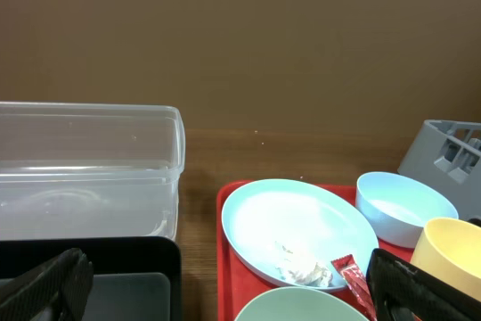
Q: Compared with the black tray near 2,259, is the pale green bowl near 293,303 further right or left in the photo?
A: right
Q: Should the red wrapper near 345,264 go left or right, in this view, to end up in line with the gripper?
A: left
